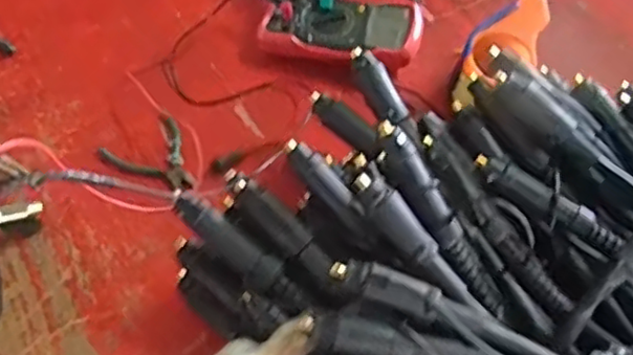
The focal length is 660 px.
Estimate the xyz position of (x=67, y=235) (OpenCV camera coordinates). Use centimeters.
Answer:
(-27.1, 6.3, 71.2)

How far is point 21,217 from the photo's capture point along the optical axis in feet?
2.228

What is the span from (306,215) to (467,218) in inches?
6.19

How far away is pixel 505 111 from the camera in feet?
2.139

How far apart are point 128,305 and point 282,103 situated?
1.022 feet

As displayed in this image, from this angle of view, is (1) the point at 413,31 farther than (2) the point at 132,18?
No

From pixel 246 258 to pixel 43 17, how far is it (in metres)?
0.547

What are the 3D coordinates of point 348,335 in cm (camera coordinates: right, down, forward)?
(2.5, 12.4, 51.5)

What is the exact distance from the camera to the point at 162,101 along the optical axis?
80.0cm

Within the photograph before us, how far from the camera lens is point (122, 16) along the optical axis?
0.926 meters

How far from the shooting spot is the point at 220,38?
86.6 cm

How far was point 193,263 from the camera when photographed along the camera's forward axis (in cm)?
59.6

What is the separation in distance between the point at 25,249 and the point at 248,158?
0.859 ft

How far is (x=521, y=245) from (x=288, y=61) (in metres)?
0.383

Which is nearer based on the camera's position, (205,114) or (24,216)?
(24,216)

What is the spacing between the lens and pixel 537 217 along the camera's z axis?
0.616 meters

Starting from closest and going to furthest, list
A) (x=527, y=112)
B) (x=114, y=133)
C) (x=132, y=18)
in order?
1. (x=527, y=112)
2. (x=114, y=133)
3. (x=132, y=18)

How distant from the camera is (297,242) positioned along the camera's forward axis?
0.569 metres

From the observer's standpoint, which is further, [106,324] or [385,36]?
[385,36]

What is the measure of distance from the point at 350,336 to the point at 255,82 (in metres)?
0.423

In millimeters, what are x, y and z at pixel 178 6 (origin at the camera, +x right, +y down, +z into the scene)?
(-192, -237, 929)

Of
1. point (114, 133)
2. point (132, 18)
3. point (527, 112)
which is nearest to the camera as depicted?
point (527, 112)

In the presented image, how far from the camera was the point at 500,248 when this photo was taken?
0.613 metres
